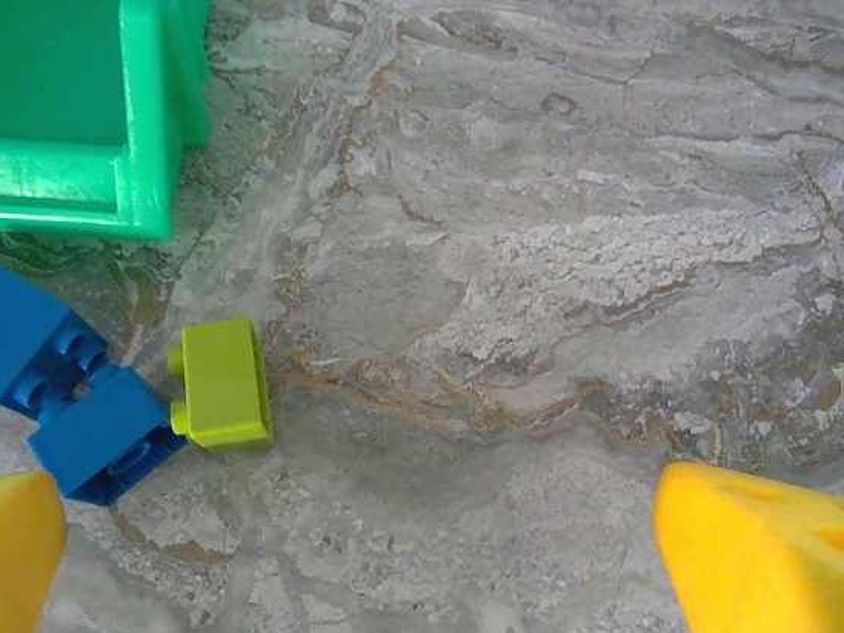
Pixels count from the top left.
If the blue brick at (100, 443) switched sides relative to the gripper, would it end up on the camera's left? No
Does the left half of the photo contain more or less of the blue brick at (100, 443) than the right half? More
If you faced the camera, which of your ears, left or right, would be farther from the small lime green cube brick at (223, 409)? Left
